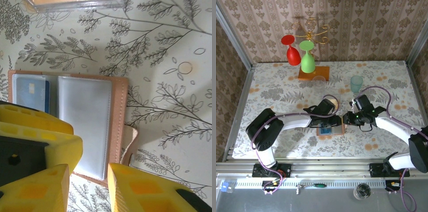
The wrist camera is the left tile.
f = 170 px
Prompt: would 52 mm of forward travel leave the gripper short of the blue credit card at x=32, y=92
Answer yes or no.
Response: yes

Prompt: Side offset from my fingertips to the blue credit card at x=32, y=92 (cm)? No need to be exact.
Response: left: 6

